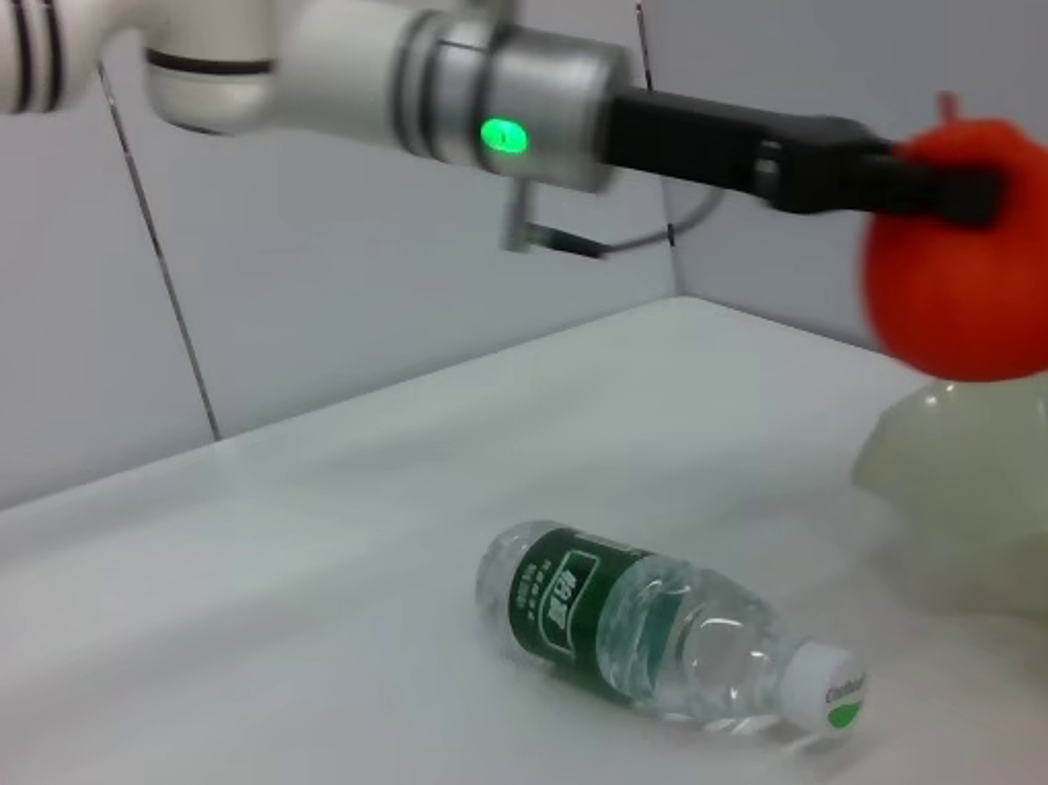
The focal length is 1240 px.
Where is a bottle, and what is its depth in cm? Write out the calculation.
Position in the image: (664, 636)
Endpoints: (641, 711), (699, 566)
Apparent size = √((699 − 641)² + (711 − 566)²) = 156 px
Actual size ≈ 6.4 cm
Distance from the camera = focal length × actual size ÷ apparent size = 1240 × 6.4 ÷ 156 = 50.9 cm
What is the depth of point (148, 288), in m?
0.882
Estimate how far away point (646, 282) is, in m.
1.050
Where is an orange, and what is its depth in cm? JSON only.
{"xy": [993, 268], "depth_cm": 43.4}
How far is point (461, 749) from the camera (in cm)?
51.6
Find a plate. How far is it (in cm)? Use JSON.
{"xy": [1001, 506], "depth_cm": 60.5}
